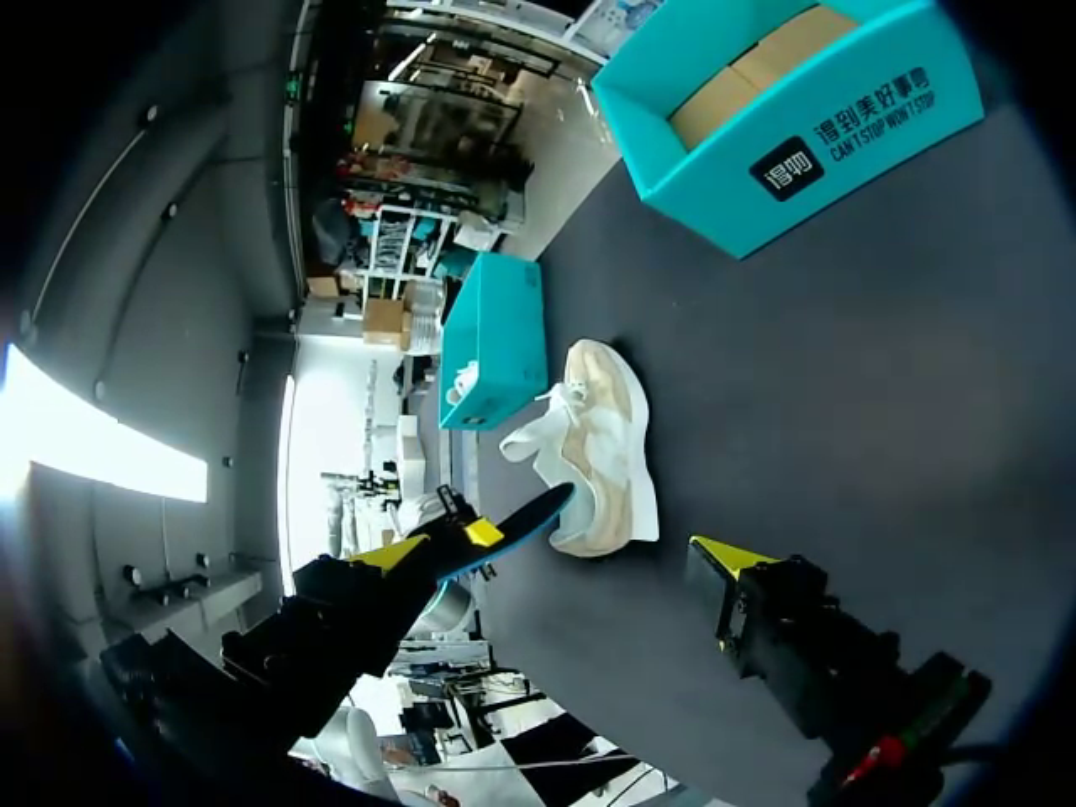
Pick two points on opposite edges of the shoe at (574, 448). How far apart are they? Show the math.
Actual size ≈ 16.5 cm
Edge pixels: (504, 455), (643, 443)
Size in pixels = √((643 - 504)² + (455 - 443)²) = 140 px
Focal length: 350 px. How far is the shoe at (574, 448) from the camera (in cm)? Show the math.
Distance from the camera = focal length · actual size / size in pixels = 350 · 16.5 / 140 = 41.2 cm
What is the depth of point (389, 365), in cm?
472.5
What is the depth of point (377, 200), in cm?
255.7
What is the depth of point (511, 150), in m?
3.420
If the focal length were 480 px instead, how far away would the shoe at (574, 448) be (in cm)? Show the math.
Distance from the camera = focal length · actual size / size in pixels = 480 · 16.5 / 140 = 56.6 cm
